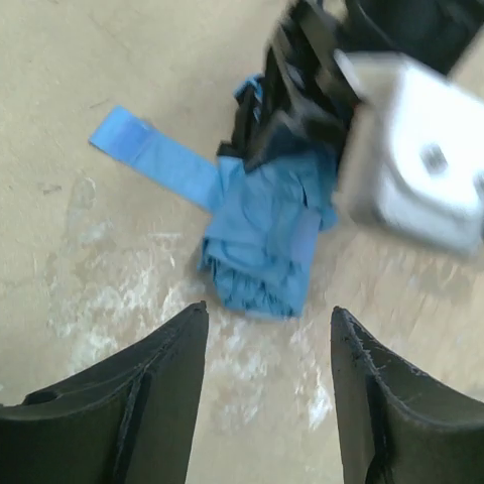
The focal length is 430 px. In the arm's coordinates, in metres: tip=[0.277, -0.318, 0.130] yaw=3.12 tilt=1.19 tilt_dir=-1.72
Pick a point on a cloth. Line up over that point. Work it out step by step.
Cloth: pixel (268, 206)
Where the gripper would land: (216, 349)
Error right in the image: about 0.015 m
Error up in the image: about 0.069 m
Image right, in the arm's axes = (cos(yaw), sin(yaw)) = (cos(3.12), sin(3.12)) = (-1.000, 0.022)
Image up, in the arm's axes = (-sin(yaw), cos(yaw)) = (-0.022, -1.000)
Move = error right * image right + error up * image up = 0.015 * (-1.000, 0.022) + 0.069 * (-0.022, -1.000) = (-0.017, -0.069) m
Target = tip + move = (0.277, -0.318) + (-0.017, -0.069) = (0.260, -0.387) m
Length of the move = sqrt((-0.017)^2 + (-0.069)^2) = 0.071 m
Lined up already (within 0.02 m)? 0.071 >= 0.02, so no
